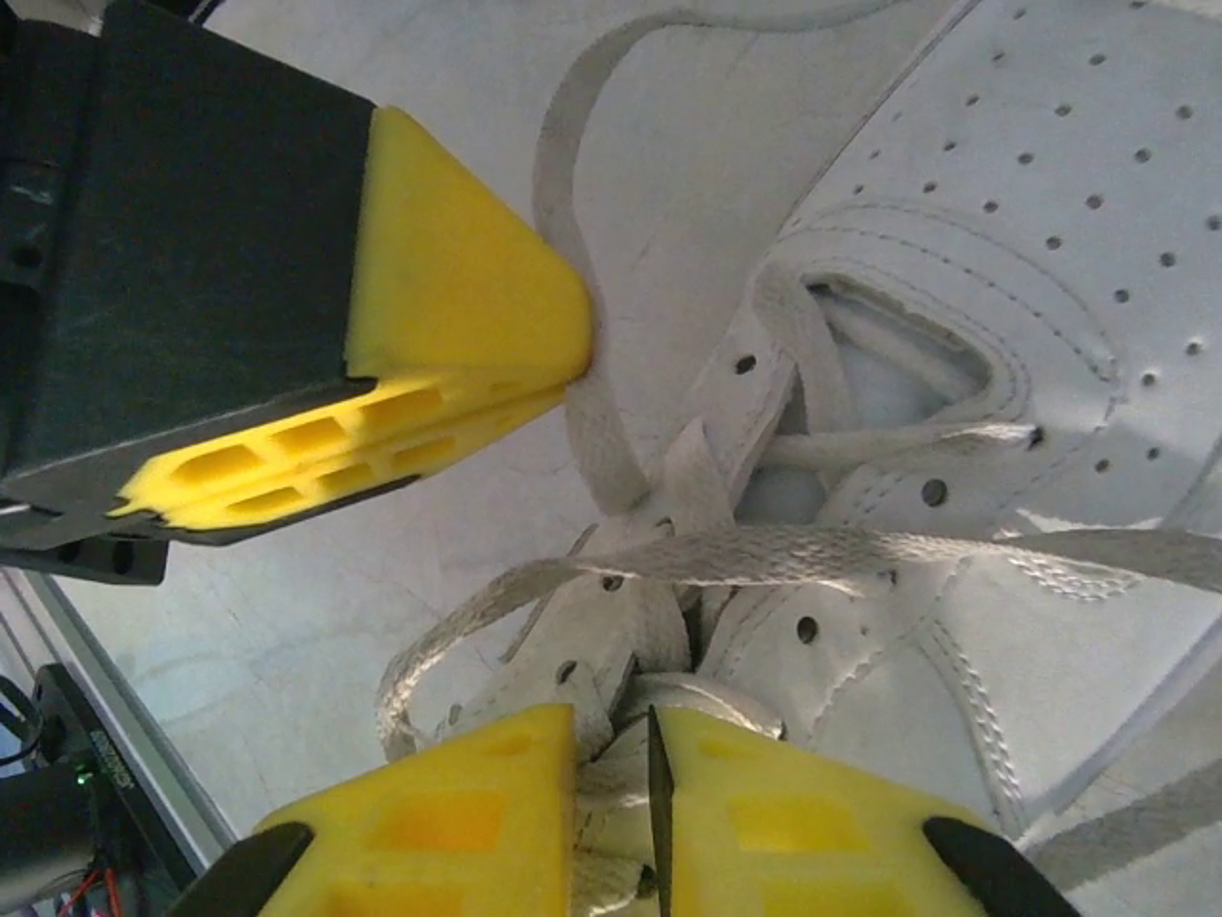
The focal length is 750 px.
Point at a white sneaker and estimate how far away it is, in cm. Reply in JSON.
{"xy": [965, 281], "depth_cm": 10.4}
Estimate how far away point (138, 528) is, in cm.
9.9
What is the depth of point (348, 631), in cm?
28.3
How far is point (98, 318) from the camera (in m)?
0.075
